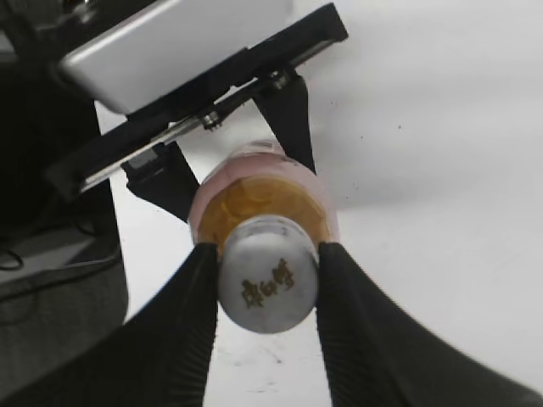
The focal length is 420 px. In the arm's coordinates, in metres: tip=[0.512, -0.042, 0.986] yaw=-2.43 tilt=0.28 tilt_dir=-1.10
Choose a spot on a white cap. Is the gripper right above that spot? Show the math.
White cap: at (266, 284)
Where the gripper would land: (269, 275)
Gap right in the picture ≈ -0.001 m
Gap up in the picture ≈ 0.000 m
Picture right, in the arm's axes = (cos(yaw), sin(yaw)) = (cos(-2.43), sin(-2.43)) = (-0.757, -0.653)
Picture up, in the arm's axes = (-sin(yaw), cos(yaw)) = (0.653, -0.757)
Move = gap right × picture right + gap up × picture up = -0.001 × (-0.757, -0.653) + 0.000 × (0.653, -0.757) = (0.001, 0.001) m
New position = tip + move = (0.512, -0.042) + (0.001, 0.001) = (0.513, -0.041) m
Distance to move = √(0.001² + 0.001²) = 0.001 m
Lined up (within 0.02 m)? 0.001 < 0.02, so yes
